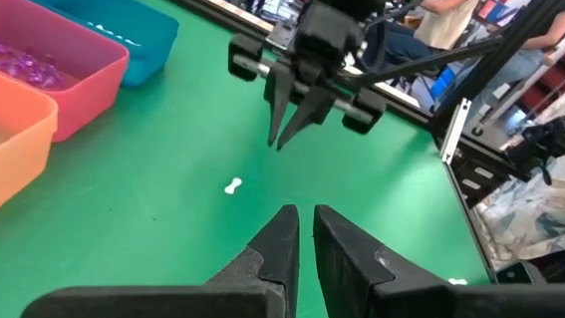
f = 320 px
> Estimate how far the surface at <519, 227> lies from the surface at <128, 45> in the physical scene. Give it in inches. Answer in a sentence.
A string stretched from the surface at <128, 45> to the surface at <519, 227> would measure 93.5 in.
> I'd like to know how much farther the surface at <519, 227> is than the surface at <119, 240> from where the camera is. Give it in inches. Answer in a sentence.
Behind the surface at <119, 240>, at a greater camera distance, sits the surface at <519, 227>, by 68.3 in.
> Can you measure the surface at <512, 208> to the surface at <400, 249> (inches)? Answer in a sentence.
Between the surface at <512, 208> and the surface at <400, 249>, the distance is 88.0 in.
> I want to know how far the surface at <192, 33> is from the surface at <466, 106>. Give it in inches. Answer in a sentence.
A string stretched from the surface at <192, 33> to the surface at <466, 106> would measure 23.0 in.
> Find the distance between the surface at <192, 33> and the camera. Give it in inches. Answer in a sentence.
The range from the camera to the surface at <192, 33> is 24.0 in.
